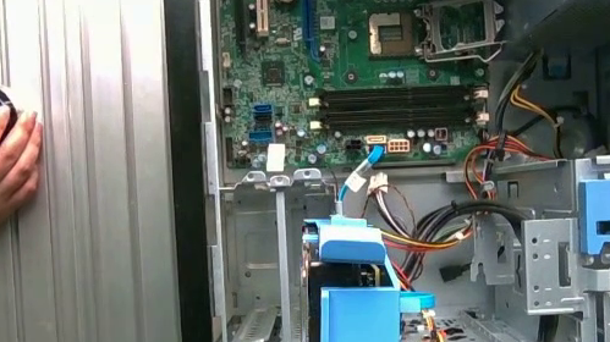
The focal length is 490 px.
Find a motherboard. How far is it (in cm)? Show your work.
Pixel: (360, 16)
Endpoints: (221, 38), (497, 33)
Apparent size = √((497 - 221)² + (38 - 33)²) = 276 px
Actual size ≈ 24.7 cm
Depth = focal length × actual size / apparent size = 490 × 24.7 / 276 = 43.9 cm
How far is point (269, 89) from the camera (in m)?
0.446
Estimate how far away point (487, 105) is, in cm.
44.9
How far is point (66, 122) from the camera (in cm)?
46.8
